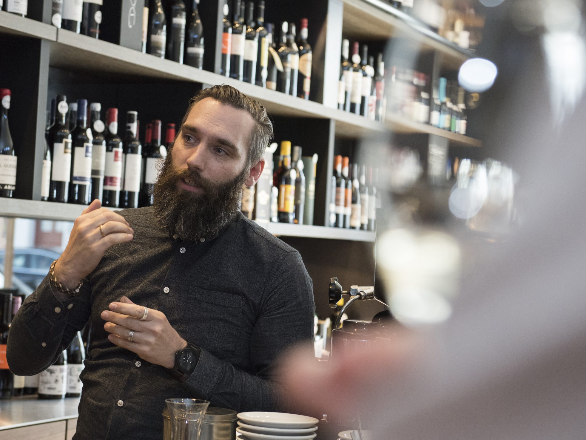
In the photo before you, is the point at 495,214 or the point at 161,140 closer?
the point at 495,214

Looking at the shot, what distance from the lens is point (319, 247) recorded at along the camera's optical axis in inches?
149

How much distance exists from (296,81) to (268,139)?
1.26 m

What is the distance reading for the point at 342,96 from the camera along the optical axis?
3497 mm

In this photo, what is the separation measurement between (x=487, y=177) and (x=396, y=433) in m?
0.09

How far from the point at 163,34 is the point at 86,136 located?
0.47 m

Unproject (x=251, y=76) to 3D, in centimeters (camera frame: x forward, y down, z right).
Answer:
(293, -59, -17)

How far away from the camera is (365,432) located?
13.9 inches

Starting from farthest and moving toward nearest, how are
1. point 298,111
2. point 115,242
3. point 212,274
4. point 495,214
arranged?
point 298,111
point 212,274
point 115,242
point 495,214

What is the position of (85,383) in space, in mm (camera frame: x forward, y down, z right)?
(1696, 396, -502)

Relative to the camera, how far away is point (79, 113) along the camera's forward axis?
234 cm

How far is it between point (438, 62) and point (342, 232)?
3.19m

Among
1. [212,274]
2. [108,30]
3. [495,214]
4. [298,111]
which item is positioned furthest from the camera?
[298,111]

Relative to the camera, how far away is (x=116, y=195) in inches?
94.6

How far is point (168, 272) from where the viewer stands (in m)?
1.71

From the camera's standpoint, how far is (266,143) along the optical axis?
1994mm

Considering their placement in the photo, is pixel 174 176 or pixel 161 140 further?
pixel 161 140

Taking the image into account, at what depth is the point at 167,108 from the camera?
2645mm

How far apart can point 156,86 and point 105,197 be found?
53cm

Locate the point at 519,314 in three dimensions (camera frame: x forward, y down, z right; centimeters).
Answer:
(22, 3, 7)

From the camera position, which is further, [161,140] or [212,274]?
[161,140]

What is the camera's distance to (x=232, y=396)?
156 cm

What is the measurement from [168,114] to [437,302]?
2496mm
